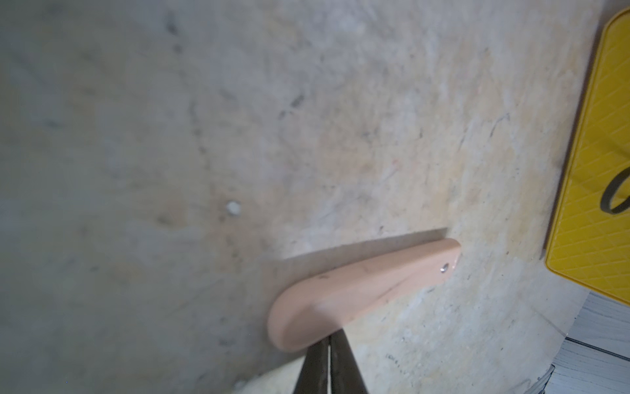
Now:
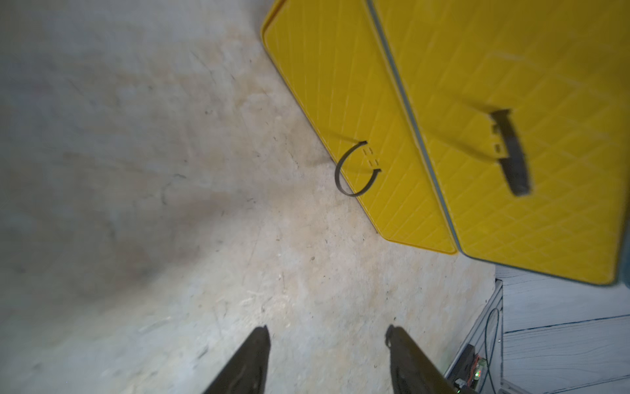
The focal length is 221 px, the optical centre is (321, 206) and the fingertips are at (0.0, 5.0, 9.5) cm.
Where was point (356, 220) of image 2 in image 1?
[539, 237]
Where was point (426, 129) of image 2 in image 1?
out of view
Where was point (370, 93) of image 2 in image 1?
out of view
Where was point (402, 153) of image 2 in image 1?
out of view
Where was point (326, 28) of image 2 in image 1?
out of view
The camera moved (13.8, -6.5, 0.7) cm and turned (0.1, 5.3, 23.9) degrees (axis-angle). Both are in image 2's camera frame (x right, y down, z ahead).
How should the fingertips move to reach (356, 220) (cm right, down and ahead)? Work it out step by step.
Match in image 1: (539, 237)
Lens distortion: small
Without the rotation = (539, 237) rotated by (-0.1, -5.3, -23.9) degrees = (497, 155)
Shift in x = 497 - 356 = 141 px
Pixels from centre = 497 - 321 = 176 px
Depth = (focal length * move right - pixels from centre * move ahead) / shift = (221 * 13.8 - 176 * 0.7) / 141 = (3049.8 - 123.2) / 141 = 2926.6 / 141 = 20.8 cm
Right of the camera = (x - centre x) * depth / focal length = (356 - 321) * 20.8 / 221 = 3.3 cm
Down from the camera = (y - centre y) * depth / focal length = (220 - 206) * 20.8 / 221 = 1.3 cm
From the fingertips = (right, down, depth) - fingertips = (3.3, 1.3, 20.8) - (0.0, 5.0, 9.5) = (3.3, -3.7, 11.3) cm
Between the fingers? no
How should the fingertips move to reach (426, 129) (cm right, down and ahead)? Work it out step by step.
Match in image 1: out of view, so can't triangulate
Depth ≈ 11.3 cm
Right of the camera ≈ 5.4 cm
Down from the camera ≈ -3.7 cm
From the fingertips = (right, down, depth) - fingertips = (5.4, -3.7, 11.3) - (0.0, 5.0, 9.5) = (5.4, -8.7, 1.8) cm
Between the fingers? no
